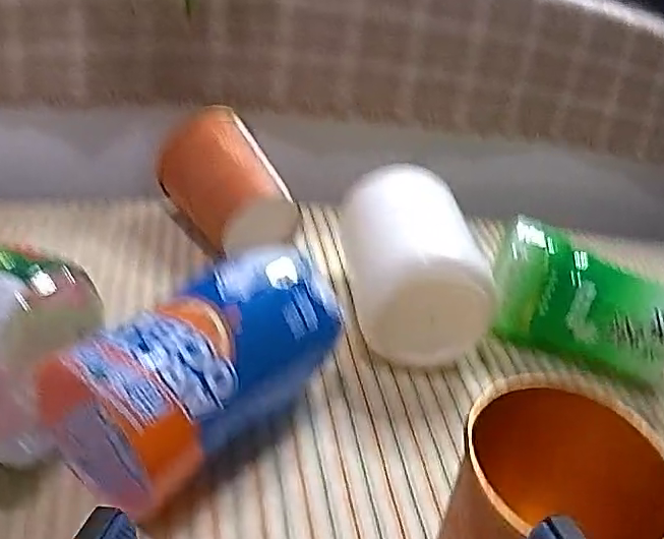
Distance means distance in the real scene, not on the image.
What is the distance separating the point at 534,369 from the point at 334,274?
13.3cm

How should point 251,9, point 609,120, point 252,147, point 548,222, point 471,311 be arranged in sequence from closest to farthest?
point 471,311 → point 252,147 → point 251,9 → point 609,120 → point 548,222

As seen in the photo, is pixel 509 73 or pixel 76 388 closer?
pixel 76 388

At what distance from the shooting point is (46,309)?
8.04 inches

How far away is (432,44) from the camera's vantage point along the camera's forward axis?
17.54 inches

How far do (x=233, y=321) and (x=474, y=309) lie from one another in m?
0.13

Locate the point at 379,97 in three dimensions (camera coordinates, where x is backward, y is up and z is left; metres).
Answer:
(-0.461, 0.131, -0.036)

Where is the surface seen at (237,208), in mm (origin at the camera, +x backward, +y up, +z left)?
(-344, 34, 52)

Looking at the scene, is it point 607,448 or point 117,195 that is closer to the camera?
point 607,448

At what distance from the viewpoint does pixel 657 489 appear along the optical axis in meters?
0.17

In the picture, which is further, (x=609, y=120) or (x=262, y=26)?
(x=609, y=120)

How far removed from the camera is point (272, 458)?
0.25 m

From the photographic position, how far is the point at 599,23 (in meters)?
0.46

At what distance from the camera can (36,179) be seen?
17.08 inches

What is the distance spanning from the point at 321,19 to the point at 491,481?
33.8cm

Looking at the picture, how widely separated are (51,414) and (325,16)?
1.085 feet

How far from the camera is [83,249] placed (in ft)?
1.19

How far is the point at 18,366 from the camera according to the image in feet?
0.64

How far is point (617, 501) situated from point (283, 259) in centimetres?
16.2

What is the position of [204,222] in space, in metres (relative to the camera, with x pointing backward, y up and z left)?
(-0.360, 0.028, 0.073)

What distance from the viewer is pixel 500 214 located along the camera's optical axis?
0.54m

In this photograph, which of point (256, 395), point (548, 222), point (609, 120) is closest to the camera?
point (256, 395)

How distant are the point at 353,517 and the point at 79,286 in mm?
139
